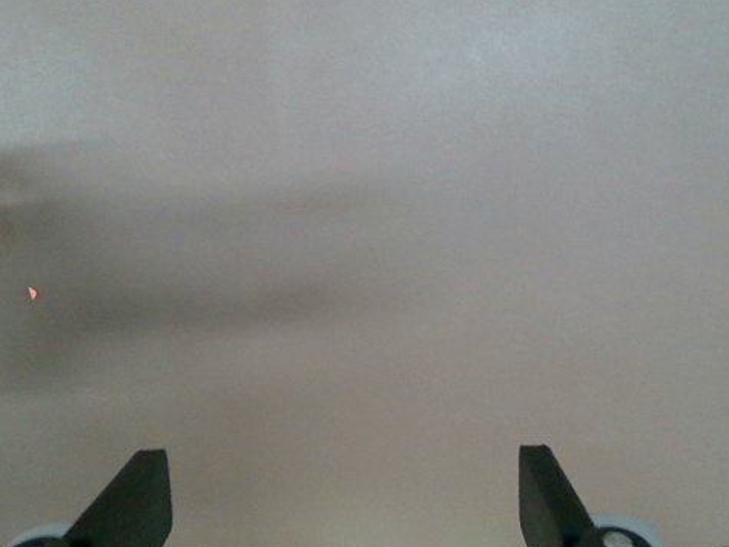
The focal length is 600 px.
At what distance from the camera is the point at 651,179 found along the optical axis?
1.909ft

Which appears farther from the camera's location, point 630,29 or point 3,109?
point 3,109

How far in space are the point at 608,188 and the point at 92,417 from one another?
623mm

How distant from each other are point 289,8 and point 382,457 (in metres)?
0.492

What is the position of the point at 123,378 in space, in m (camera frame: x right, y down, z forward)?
(-0.271, 0.118, 0.684)

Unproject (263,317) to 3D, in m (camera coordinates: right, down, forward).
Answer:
(-0.109, 0.047, 0.651)

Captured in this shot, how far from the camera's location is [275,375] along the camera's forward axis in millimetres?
671

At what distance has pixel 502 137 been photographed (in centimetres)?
57.9

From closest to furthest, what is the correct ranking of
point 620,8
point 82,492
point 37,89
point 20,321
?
point 620,8 → point 37,89 → point 20,321 → point 82,492

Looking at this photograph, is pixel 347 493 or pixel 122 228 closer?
pixel 122 228

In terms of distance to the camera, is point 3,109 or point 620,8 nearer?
point 620,8

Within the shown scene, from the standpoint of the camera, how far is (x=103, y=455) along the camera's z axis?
715 mm

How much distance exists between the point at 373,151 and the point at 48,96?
0.332 metres

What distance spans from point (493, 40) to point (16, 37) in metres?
0.467

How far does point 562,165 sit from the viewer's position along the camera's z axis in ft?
1.913

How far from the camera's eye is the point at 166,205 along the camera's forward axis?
2.034 ft

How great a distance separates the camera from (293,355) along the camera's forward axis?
2.174ft

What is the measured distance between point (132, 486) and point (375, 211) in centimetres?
48.0

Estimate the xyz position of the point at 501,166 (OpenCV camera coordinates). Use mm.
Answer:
(137, -107, 587)

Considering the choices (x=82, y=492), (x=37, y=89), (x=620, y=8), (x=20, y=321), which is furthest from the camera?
(x=82, y=492)

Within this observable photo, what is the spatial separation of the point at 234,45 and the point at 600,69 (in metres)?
0.356

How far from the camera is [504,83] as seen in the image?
56.3 cm

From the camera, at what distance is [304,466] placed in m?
0.703
